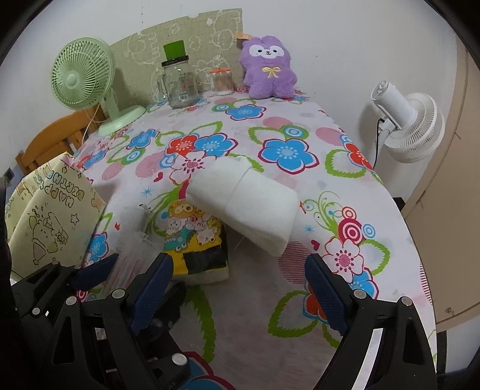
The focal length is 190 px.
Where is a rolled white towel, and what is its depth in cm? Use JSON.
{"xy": [249, 203], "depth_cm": 13.7}
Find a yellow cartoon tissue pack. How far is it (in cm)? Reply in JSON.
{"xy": [195, 237], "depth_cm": 13.7}
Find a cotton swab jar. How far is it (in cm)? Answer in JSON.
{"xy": [221, 81], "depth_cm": 42.2}
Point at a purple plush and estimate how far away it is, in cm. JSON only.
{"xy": [268, 69], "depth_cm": 35.4}
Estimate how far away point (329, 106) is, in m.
0.53
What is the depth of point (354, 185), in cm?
18.9
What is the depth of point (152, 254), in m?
0.13
